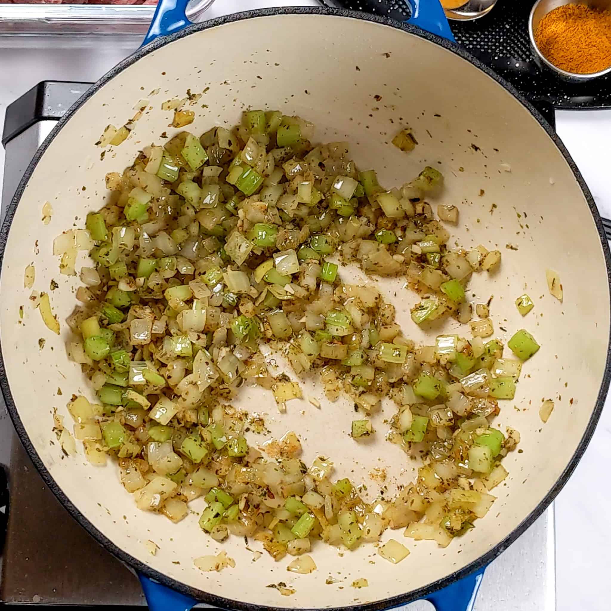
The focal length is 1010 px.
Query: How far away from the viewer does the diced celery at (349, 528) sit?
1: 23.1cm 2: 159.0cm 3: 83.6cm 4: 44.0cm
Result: 4
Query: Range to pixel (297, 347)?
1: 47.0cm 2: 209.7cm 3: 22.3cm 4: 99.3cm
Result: 1
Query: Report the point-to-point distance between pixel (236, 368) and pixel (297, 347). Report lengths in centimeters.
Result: 3.2cm.
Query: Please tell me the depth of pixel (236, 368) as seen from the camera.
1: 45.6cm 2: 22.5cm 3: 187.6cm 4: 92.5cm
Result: 1
